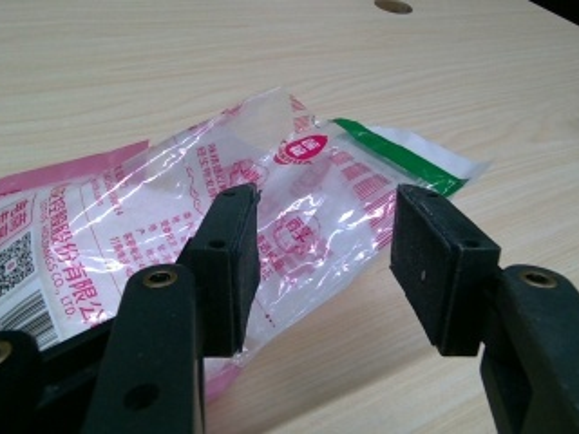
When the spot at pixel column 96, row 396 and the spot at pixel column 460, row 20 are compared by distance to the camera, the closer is the spot at pixel column 96, row 396.
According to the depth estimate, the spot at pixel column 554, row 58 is 438 millimetres from the camera.
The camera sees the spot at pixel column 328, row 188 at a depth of 173 millimetres.
